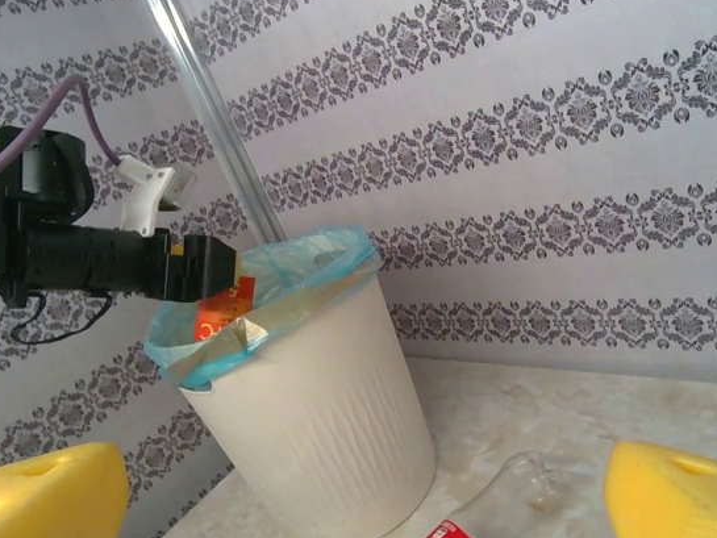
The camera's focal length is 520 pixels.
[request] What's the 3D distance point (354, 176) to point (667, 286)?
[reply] 44.3cm
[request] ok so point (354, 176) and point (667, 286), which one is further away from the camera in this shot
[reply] Point (354, 176)
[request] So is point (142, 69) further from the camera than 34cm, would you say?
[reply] Yep
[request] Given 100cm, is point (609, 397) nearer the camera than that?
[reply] Yep
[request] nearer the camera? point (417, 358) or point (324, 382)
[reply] Point (324, 382)
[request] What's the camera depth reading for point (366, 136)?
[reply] 73.9cm
